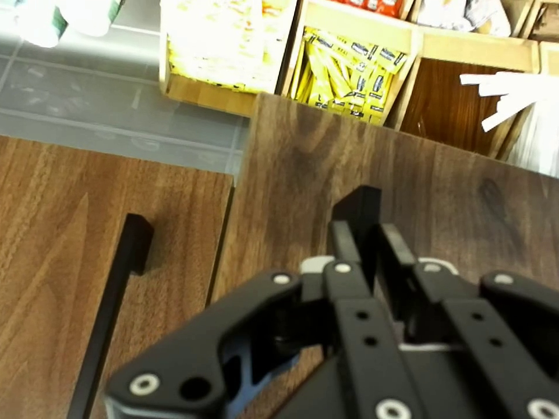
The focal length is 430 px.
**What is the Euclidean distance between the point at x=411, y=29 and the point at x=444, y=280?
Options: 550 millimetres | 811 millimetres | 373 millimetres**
550 millimetres

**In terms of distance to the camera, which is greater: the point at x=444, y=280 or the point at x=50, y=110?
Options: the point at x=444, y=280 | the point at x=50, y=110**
the point at x=50, y=110

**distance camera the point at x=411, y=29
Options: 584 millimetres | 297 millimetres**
584 millimetres

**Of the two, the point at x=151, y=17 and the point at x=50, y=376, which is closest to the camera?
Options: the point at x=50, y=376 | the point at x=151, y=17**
the point at x=50, y=376

